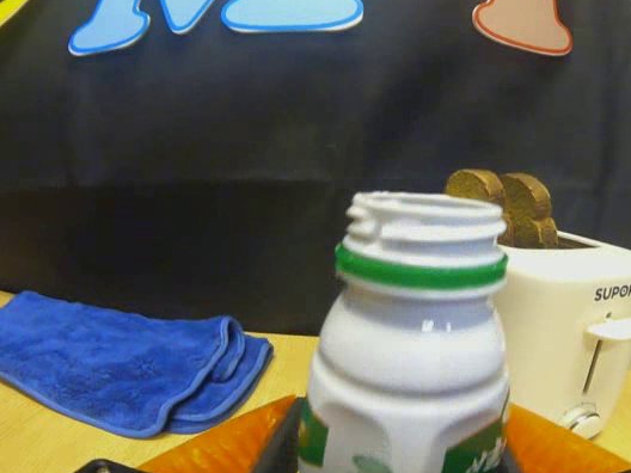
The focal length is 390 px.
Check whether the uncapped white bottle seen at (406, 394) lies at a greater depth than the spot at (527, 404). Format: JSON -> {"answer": false}
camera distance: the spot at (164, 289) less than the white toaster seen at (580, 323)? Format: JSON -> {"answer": false}
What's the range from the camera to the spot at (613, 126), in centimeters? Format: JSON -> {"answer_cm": 35.9}
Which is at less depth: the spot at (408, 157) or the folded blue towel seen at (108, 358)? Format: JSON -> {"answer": "folded blue towel seen at (108, 358)"}
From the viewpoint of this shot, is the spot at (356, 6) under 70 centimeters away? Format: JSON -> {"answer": true}
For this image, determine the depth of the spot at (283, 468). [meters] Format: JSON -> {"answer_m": 0.103}
